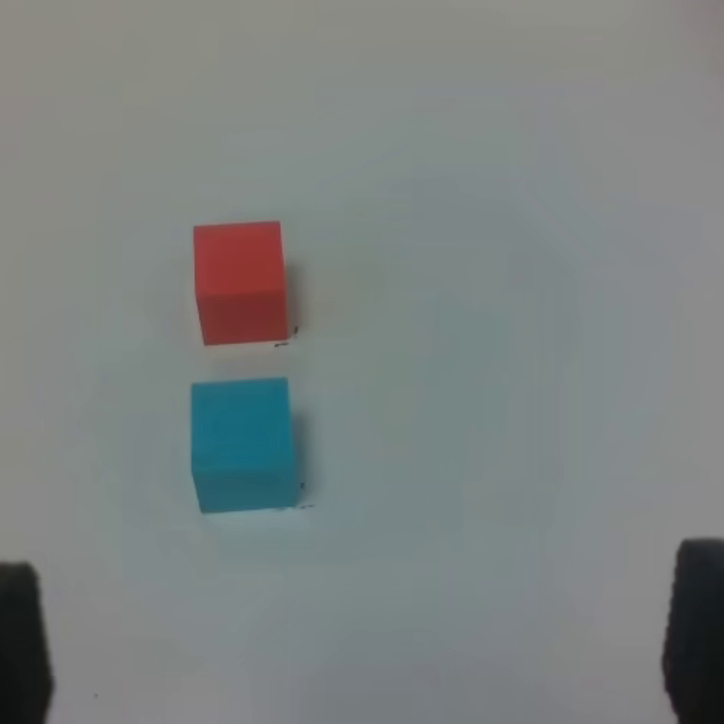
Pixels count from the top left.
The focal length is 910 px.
> lateral delta fingertips to the loose blue block at pixel (242, 441)
Measure in millimeters.
left by 31
> What's the lateral misalignment of the loose red block at pixel (242, 281) relative to the jaws in millimeters?
left by 35
> i need the depth for the loose red block at pixel (242, 281)
Measure in millimeters.
402
> Robot, how far forward along the gripper's pointing direction is the loose blue block at pixel (242, 441) from your fingertips in millimeters?
221
